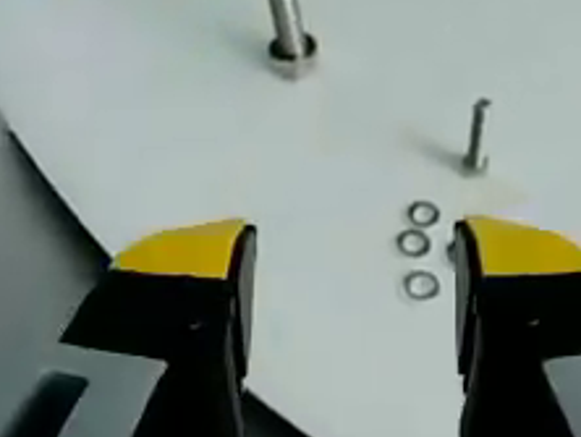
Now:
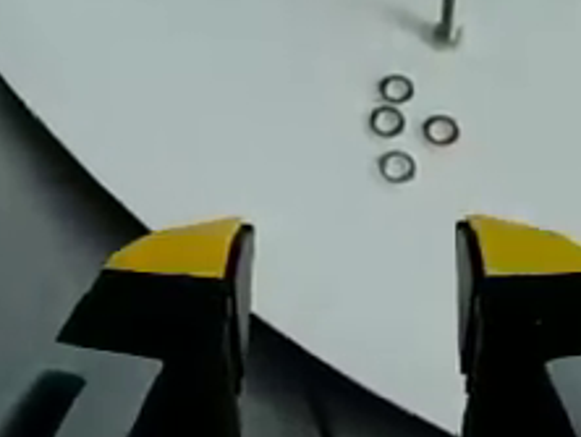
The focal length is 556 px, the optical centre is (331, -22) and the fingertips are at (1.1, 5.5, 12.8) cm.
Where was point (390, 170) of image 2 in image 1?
[414, 288]
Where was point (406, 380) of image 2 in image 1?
out of view
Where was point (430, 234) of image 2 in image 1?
[448, 346]
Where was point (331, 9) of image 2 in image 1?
[364, 137]
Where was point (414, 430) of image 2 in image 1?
out of view
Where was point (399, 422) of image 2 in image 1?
out of view
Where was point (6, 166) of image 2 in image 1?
[46, 261]
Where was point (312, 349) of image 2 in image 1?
out of view
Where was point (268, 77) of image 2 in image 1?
[302, 198]
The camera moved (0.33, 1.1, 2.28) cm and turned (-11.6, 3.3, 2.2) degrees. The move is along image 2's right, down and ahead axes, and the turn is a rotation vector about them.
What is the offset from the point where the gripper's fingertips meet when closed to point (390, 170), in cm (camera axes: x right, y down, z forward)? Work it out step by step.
Match in image 1: (414, 288)
Lens distortion: too large to triangulate
Estimated depth ≈ 25.4 cm
Right of the camera ≈ 2.8 cm
Down from the camera ≈ 9.2 cm
Offset = (right, down, depth) - fingertips = (2.8, 9.2, 25.4) - (1.1, 5.5, 12.8) = (1.7, 3.7, 12.6) cm
Between the fingers? no
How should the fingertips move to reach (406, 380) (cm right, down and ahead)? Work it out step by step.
Match in image 1: out of view, so can't triangulate
Estimated depth ≈ 18.4 cm
Right of the camera ≈ 3.1 cm
Down from the camera ≈ 16.7 cm
Offset = (right, down, depth) - fingertips = (3.1, 16.7, 18.4) - (1.1, 5.5, 12.8) = (2.0, 11.2, 5.6) cm
Between the fingers? no
